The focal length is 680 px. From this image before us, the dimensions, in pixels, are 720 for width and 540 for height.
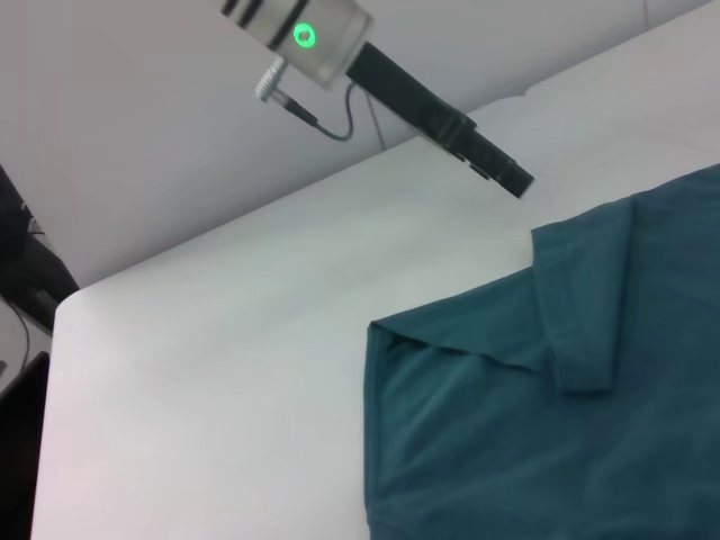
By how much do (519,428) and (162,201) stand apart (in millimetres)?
526

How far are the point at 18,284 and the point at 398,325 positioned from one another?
1.404m

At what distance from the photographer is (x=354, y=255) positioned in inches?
24.75

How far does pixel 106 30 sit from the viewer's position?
0.668 m

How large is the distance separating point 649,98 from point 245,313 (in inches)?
18.62

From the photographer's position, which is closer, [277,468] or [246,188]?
[277,468]

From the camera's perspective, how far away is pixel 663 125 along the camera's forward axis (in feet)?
2.149

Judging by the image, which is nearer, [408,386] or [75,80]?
[408,386]

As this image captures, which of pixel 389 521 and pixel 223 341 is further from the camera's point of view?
pixel 223 341

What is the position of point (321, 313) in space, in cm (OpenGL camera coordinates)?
(-3.8, -3.4, -56.1)

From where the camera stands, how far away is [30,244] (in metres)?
1.585

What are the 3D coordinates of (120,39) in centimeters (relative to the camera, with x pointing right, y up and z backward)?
(-24.2, 22.9, -67.7)

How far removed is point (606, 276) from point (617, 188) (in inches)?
5.91

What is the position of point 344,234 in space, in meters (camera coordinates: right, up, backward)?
(-0.022, 0.038, -0.672)

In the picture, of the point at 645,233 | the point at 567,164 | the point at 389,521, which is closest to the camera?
the point at 389,521

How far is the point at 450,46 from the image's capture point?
2.675 ft

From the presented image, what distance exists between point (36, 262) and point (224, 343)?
4.025 ft

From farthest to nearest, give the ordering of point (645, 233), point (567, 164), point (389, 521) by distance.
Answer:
1. point (567, 164)
2. point (645, 233)
3. point (389, 521)

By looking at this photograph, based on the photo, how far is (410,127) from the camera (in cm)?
84.6

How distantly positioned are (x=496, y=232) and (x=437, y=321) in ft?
0.468

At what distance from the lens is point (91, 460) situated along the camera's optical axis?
0.492 m

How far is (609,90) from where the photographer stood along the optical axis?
0.771 meters

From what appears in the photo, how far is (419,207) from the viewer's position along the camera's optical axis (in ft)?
2.200
